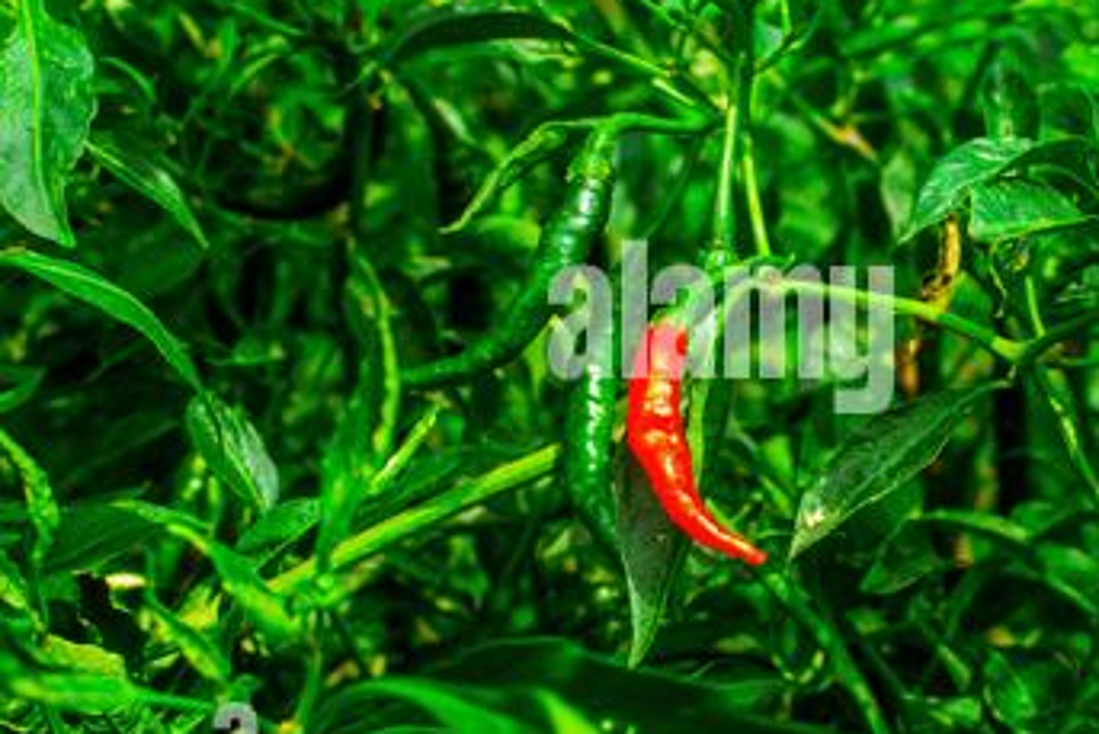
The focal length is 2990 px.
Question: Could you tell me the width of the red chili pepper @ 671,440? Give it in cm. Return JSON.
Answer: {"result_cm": 1.3}

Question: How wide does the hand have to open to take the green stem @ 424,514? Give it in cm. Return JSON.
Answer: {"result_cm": 0.5}

